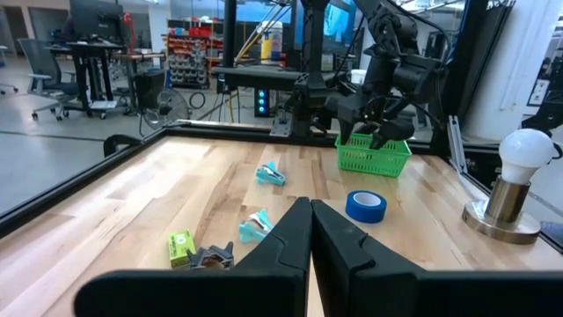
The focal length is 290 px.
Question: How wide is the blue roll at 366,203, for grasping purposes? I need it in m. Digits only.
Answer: 0.056

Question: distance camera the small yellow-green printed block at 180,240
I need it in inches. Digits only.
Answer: 13.8

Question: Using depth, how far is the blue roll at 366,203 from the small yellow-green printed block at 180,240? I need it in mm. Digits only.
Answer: 275

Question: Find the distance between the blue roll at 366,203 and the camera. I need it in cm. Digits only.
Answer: 44.5

